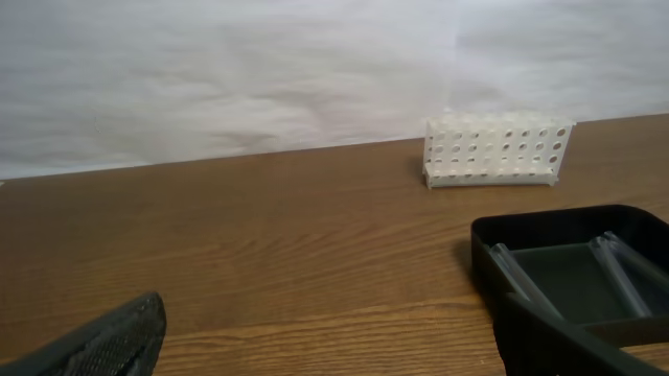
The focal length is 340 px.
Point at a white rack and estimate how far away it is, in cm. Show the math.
Location: (488, 149)
Endpoints: (424, 150), (564, 148)
Size in the image = sqrt((564 - 424)^2 + (150 - 148)^2) = 140 px
Actual size ≈ 18.7 cm
Distance from the camera = focal length * actual size / size in the image = 340 * 18.7 / 140 = 45.4 cm
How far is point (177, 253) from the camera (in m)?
0.399
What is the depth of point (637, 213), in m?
0.341
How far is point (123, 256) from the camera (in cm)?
39.9
